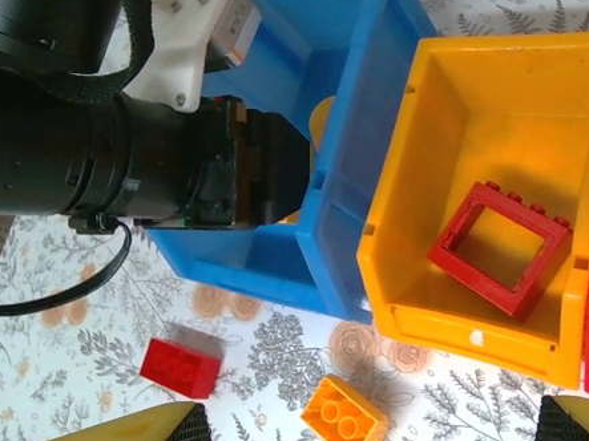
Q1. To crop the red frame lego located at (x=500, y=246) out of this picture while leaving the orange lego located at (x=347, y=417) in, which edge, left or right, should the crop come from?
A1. right

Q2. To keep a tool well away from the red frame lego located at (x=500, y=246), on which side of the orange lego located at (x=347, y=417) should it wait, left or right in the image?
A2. left

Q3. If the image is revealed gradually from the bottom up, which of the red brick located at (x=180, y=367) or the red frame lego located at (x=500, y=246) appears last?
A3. the red frame lego

